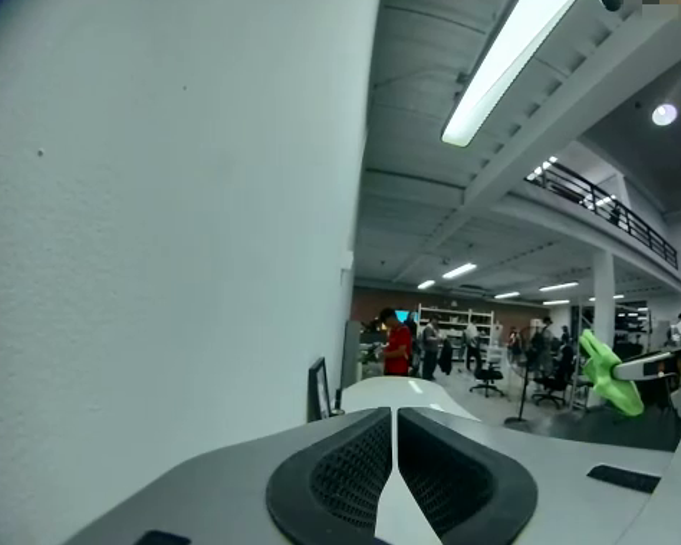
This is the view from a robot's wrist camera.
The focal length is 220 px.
Camera-to-spot at pixel (266,206) range (mm)? A rough figure will do. -> 232 millimeters
How far back from the spot at pixel (402,419) is the spot at pixel (520,279) along the optical axis (mm)? A rough figure will do. -> 3442 millimeters
What distance is the spot at pixel (256,341) from the camera at (mm)? A rough figure will do. -> 227 millimeters
distance camera the spot at pixel (566,407)
(in mm) A rough figure will do. -> 1838 millimeters
Estimate the camera's range to the spot at pixel (328,176). (in mm) A rough figure will do. -> 515 millimeters
Depth estimate for the spot at pixel (497,210), please. (in mm) A rough figure will do. -> 1930 millimeters
